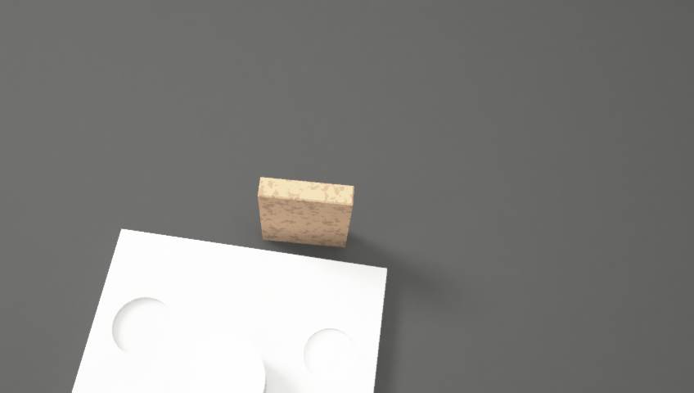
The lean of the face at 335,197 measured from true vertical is 88 degrees.
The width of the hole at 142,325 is 3 cm.
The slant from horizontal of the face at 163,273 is 0 degrees.
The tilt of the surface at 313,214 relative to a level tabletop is 90 degrees.
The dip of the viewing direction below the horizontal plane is 64 degrees.
